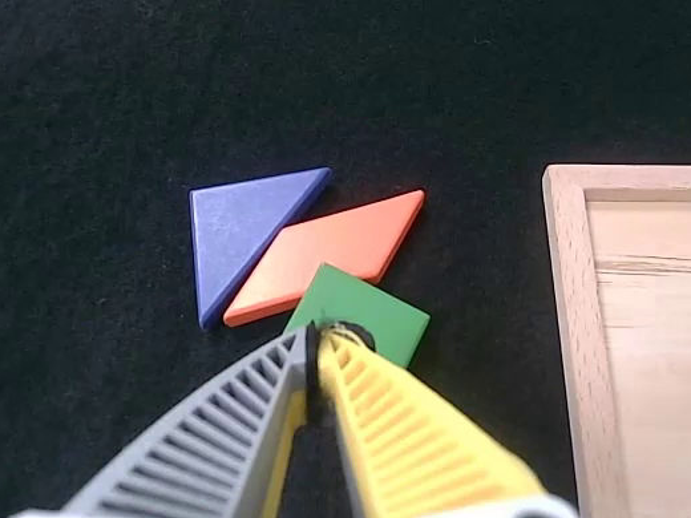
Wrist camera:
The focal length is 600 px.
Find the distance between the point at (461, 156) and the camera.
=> It's 8.1 inches away.
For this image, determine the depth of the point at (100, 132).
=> It's roughly 8.5 inches from the lens.
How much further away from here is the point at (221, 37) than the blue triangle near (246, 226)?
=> Approximately 1.8 inches.
